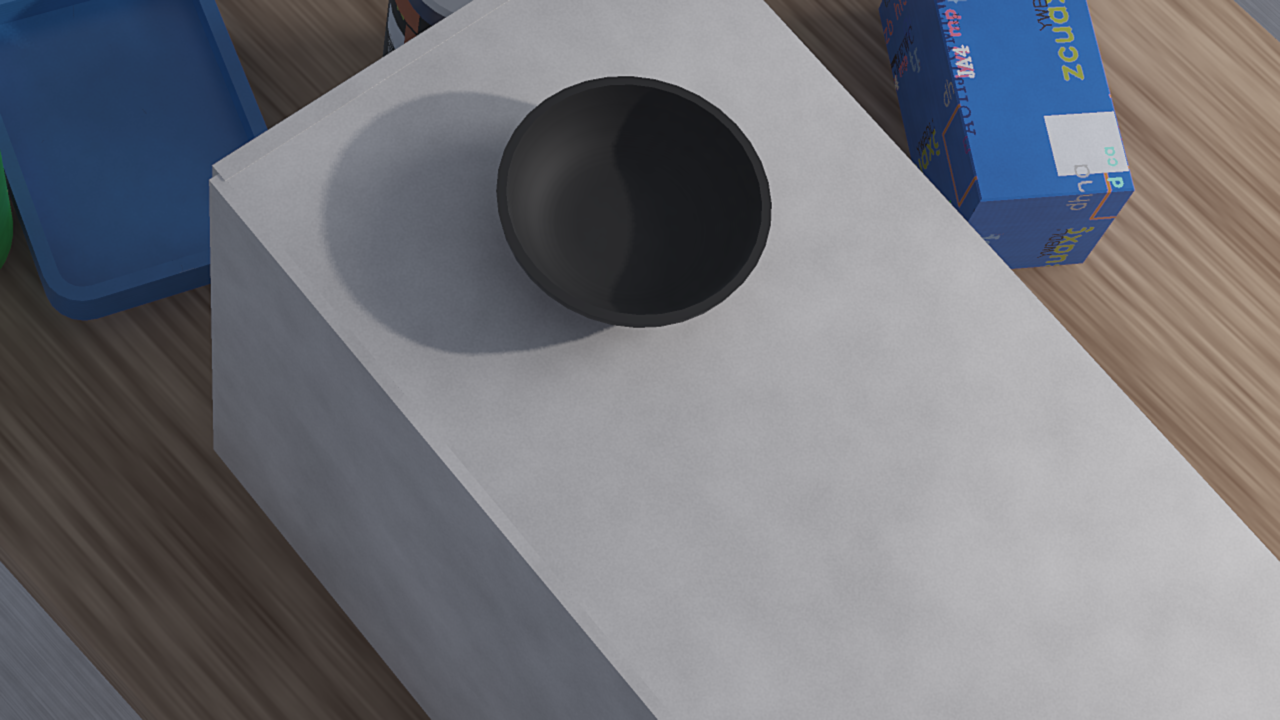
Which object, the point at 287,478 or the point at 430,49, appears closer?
the point at 430,49

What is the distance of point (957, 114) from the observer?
0.979 m

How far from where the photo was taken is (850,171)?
781 mm

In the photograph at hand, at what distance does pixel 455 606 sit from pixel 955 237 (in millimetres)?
197

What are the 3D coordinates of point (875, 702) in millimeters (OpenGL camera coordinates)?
(67, -97, -712)

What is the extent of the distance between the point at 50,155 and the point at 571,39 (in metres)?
0.288

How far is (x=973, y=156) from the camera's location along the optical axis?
0.968 metres

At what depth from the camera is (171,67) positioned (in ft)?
3.295

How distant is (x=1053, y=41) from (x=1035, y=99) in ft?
0.094

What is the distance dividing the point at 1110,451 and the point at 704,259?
136mm

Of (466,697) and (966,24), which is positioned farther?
(966,24)

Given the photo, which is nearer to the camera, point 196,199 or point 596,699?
point 596,699

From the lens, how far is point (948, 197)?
0.998 m

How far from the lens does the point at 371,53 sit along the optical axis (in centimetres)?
102.4

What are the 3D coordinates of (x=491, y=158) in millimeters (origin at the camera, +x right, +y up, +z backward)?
(-45, 62, -764)

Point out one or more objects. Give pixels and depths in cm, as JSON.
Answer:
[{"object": "box", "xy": [1011, 120], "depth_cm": 97.7}]

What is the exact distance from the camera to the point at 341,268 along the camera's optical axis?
0.742 m

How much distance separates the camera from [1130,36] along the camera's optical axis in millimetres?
1083
